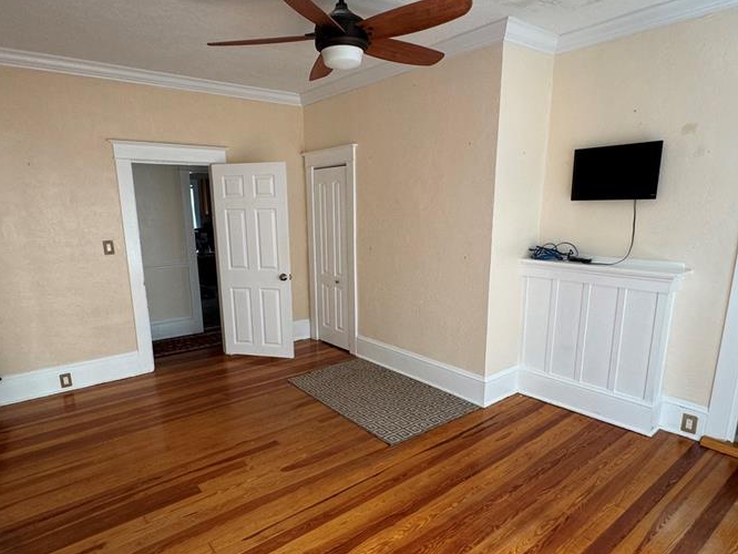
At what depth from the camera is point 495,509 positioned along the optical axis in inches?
89.6

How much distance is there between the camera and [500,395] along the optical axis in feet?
11.7

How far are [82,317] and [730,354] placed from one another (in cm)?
476

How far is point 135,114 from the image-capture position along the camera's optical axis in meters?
3.89

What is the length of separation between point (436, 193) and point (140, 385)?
9.99 ft

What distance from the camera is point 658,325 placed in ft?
9.64

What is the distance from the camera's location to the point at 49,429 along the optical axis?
303 centimetres

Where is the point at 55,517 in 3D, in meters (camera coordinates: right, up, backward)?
(-1.62, -1.25, -2.15)

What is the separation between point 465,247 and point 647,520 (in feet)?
6.56

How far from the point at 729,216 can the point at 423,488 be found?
2377mm

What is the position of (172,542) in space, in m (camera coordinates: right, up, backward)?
(-0.94, -1.27, -2.01)

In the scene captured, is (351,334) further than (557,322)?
Yes

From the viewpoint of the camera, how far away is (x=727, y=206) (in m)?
2.76

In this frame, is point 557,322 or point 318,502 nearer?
point 318,502

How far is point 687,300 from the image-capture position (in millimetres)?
2931

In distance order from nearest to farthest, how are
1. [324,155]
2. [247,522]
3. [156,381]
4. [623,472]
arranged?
[247,522] → [623,472] → [156,381] → [324,155]

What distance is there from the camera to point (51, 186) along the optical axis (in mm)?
3539

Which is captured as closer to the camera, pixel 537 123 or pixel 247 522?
pixel 247 522

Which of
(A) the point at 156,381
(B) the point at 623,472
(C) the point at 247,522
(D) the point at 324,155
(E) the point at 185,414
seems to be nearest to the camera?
(C) the point at 247,522

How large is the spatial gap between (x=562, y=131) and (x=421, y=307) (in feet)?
5.57

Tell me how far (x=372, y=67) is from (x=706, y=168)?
2.53 meters

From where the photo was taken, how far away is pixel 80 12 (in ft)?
8.78

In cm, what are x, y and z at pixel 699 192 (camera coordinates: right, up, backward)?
(199, 50, -286)
